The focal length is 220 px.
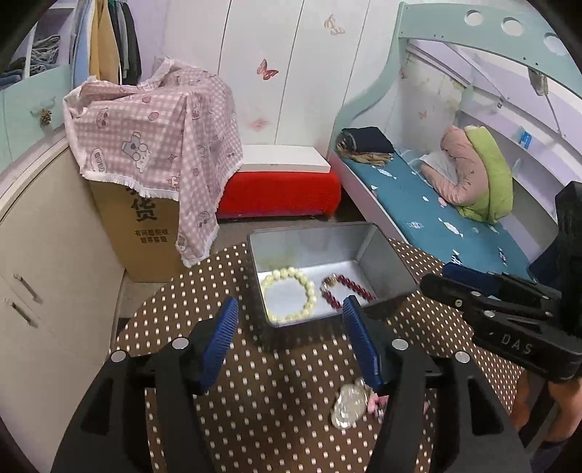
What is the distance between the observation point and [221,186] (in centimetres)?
98.1

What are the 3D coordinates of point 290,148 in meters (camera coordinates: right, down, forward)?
(-0.014, -0.627, 1.385)

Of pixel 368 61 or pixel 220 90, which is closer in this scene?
pixel 220 90

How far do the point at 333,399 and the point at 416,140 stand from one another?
6.485 ft

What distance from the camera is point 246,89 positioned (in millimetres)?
1084

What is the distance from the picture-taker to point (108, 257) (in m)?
0.739

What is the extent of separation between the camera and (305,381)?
6.95 inches

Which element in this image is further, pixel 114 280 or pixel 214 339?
pixel 114 280

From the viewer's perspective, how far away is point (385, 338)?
3.18 inches

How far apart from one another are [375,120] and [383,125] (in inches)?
3.20

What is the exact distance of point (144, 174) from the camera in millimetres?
524

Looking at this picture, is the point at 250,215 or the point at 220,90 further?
the point at 250,215

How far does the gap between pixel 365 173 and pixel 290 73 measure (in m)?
0.758

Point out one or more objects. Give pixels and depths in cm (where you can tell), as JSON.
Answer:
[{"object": "round table", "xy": [255, 382], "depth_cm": 17.0}, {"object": "cabinet", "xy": [44, 255]}, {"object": "cream bead bracelet", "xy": [289, 298]}, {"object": "clear crystal bracelet", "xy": [350, 404]}, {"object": "red bench", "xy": [280, 193], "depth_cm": 125.5}, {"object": "bed", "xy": [437, 207], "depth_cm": 108.7}]

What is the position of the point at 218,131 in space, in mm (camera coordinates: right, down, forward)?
(-310, -473, 826)

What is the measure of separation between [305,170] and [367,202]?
392 mm

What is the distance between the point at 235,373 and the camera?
0.567 ft

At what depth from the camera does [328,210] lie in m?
1.442
